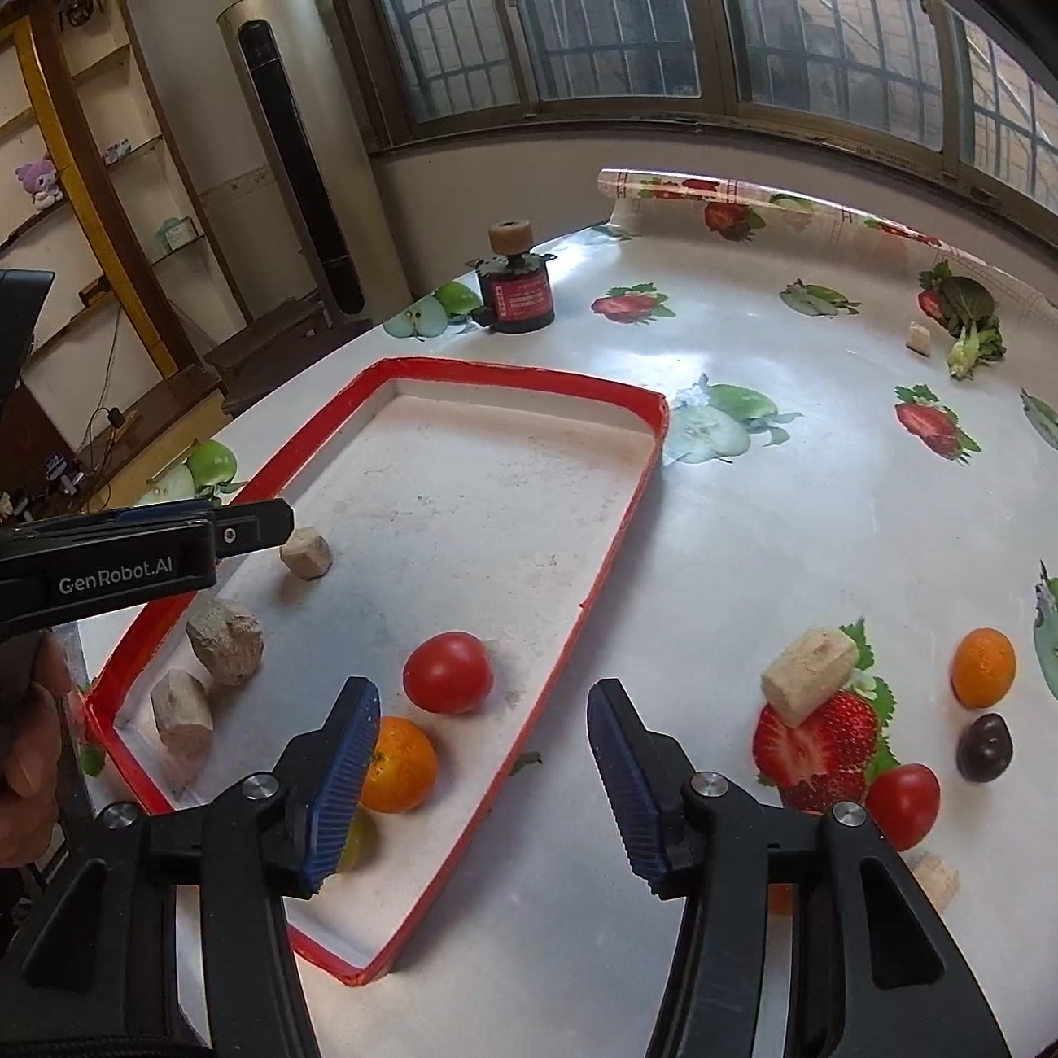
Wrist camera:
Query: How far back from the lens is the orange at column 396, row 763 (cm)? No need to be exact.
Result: Looks like 16 centimeters.
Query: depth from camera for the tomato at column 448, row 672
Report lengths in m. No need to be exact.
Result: Depth: 0.18 meters.
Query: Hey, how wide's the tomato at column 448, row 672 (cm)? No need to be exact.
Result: It measures about 3 centimeters.
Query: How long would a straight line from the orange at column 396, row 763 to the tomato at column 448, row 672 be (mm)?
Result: 38 millimeters
